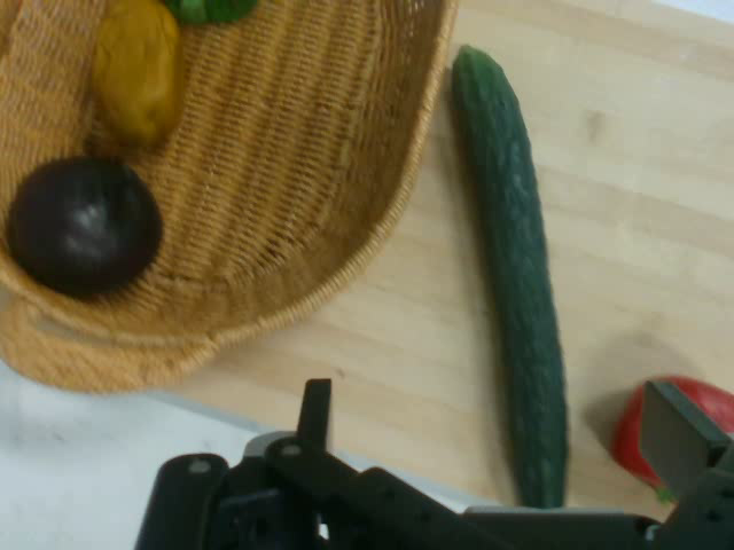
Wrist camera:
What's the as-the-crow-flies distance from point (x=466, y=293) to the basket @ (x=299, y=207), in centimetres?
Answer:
11.9 centimetres
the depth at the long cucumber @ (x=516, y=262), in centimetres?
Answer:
40.8 centimetres
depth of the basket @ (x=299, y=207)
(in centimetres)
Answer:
44.4 centimetres
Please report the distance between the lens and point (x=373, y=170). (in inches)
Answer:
17.4 inches
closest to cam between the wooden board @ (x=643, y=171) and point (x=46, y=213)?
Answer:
point (x=46, y=213)
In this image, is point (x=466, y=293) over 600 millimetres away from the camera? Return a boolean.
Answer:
false
